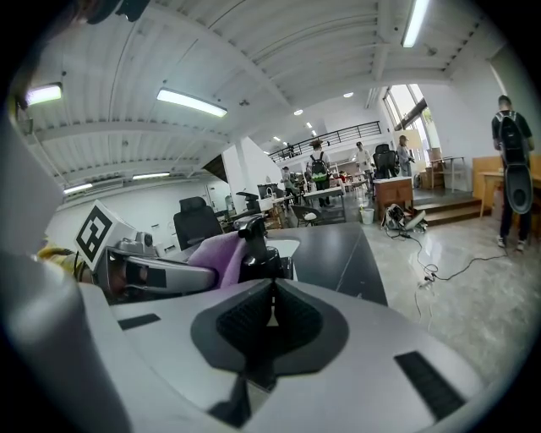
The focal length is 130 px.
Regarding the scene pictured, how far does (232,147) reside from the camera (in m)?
3.888

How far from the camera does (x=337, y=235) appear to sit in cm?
35.7

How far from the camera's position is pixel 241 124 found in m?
2.854

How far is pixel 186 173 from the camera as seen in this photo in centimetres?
457.5

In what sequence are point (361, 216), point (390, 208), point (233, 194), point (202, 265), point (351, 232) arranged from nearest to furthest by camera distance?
1. point (202, 265)
2. point (351, 232)
3. point (390, 208)
4. point (361, 216)
5. point (233, 194)

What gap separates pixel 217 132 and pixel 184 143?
958mm

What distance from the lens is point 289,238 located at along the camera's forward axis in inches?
17.84

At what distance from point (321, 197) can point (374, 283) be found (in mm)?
2410

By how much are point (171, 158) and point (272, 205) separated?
3.680m

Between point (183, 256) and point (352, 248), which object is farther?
point (183, 256)

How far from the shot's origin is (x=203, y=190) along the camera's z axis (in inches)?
214.14

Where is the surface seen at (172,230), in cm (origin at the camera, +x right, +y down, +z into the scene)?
(-408.9, 52.4, 437.6)

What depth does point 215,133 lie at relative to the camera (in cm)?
286.7

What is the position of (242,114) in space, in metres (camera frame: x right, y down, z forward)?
(-0.725, -2.370, 2.424)

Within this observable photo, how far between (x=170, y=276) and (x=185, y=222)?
145.5cm

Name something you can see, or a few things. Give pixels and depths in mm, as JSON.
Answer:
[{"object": "dispenser", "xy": [255, 247], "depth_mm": 137}, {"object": "cloth", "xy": [215, 254], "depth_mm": 149}]

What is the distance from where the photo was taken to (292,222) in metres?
3.062

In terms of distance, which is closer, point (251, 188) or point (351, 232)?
point (351, 232)
